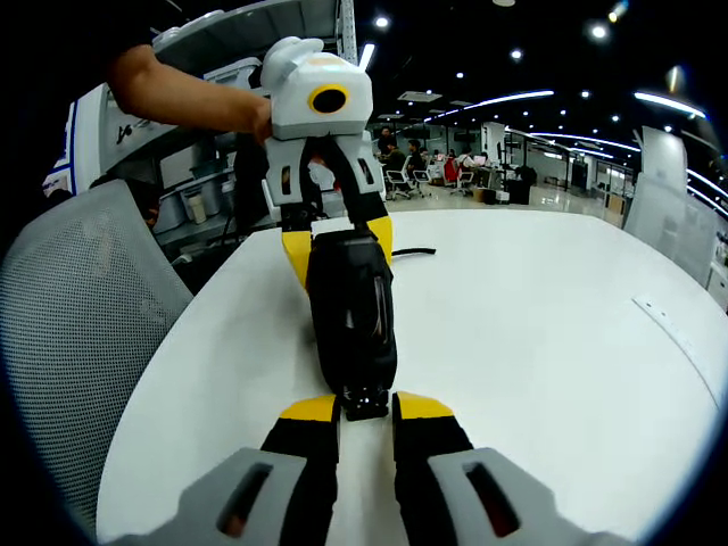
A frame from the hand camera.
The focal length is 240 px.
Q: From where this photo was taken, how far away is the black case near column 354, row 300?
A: 0.121m
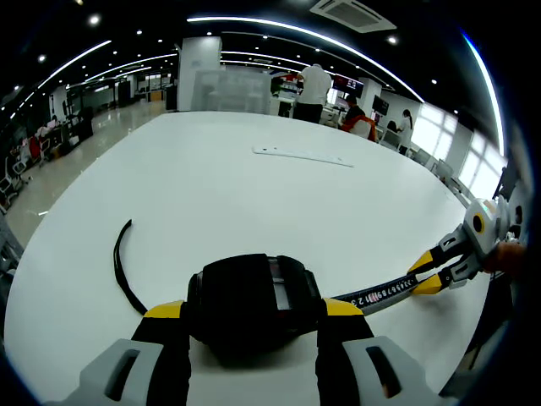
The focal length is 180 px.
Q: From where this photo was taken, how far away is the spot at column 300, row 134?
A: 0.577m
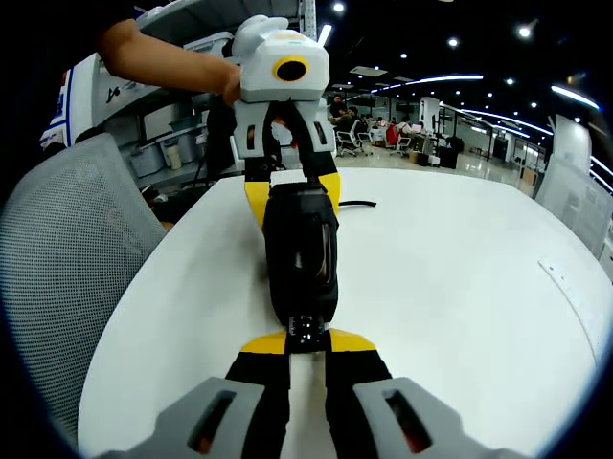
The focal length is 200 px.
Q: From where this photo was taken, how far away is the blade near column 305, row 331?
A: 0.116m
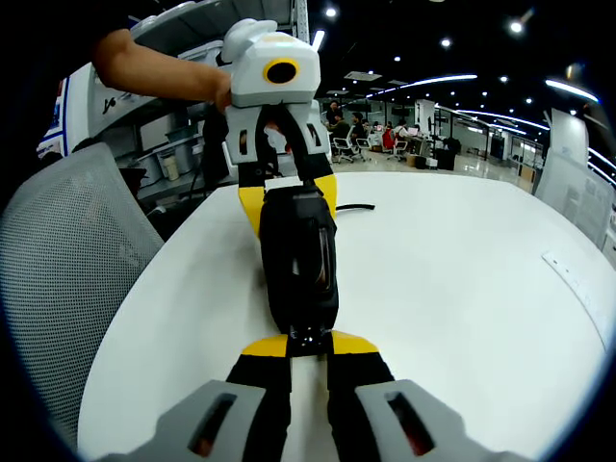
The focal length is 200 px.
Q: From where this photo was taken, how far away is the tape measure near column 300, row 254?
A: 0.113m
